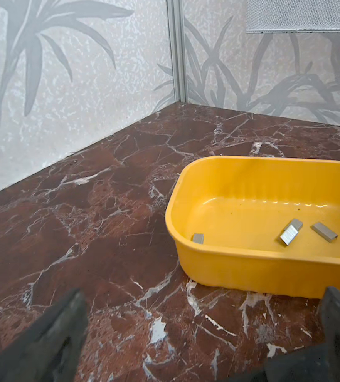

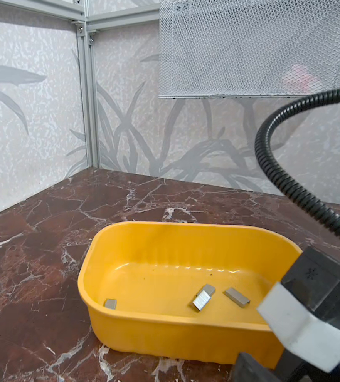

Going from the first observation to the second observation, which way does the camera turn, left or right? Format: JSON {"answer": "right"}
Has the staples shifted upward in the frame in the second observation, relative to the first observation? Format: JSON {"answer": "no"}
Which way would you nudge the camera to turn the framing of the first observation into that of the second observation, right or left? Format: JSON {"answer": "right"}
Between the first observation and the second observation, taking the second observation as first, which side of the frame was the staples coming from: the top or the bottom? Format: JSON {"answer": "the bottom"}
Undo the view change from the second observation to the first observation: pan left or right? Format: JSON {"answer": "right"}
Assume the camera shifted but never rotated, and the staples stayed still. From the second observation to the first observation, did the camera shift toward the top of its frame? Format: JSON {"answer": "no"}
